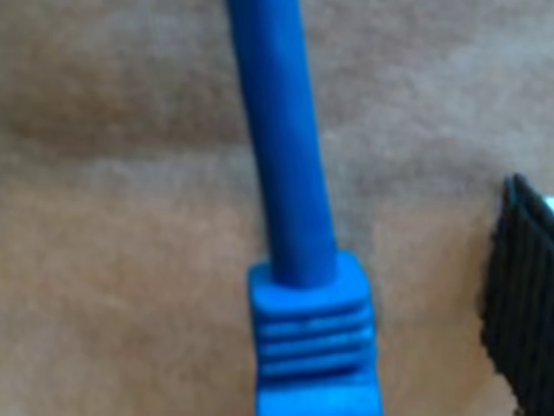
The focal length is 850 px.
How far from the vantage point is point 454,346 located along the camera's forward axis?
114mm

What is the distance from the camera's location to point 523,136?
104 mm

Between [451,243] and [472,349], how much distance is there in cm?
1.6

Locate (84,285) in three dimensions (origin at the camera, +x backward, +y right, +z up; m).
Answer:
(-0.110, -0.025, -0.010)

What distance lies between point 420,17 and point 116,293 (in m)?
0.052

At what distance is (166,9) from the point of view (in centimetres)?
9.8

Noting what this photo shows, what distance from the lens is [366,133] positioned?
0.340 feet

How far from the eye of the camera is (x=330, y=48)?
100 millimetres

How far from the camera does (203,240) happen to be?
0.109 metres

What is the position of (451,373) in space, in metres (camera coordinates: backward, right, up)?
(-0.116, 0.023, -0.022)

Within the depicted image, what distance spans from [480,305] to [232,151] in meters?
0.038

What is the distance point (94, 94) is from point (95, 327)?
3.1 centimetres

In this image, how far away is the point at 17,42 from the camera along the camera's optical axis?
0.099 metres

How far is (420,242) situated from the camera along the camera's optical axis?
4.28 inches

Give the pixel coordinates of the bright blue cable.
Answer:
[278, 80]
